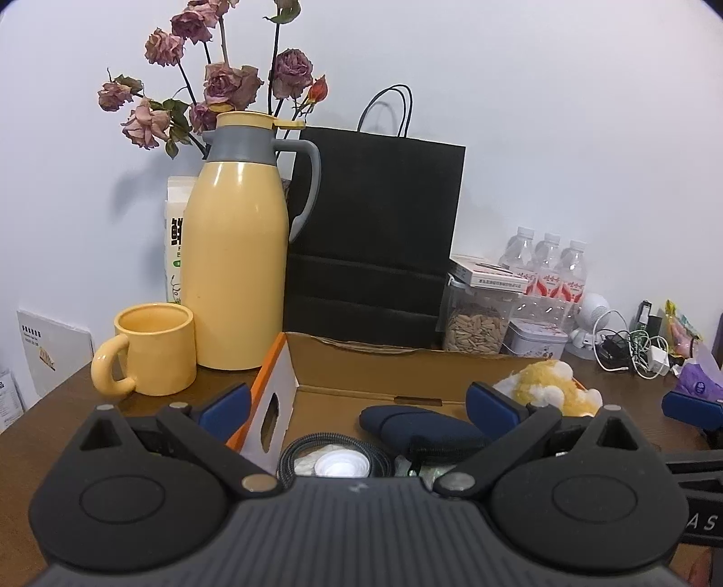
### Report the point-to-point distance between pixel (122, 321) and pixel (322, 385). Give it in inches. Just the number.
9.7

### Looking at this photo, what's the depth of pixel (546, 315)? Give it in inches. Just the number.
22.9

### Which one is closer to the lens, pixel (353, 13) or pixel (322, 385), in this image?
pixel (322, 385)

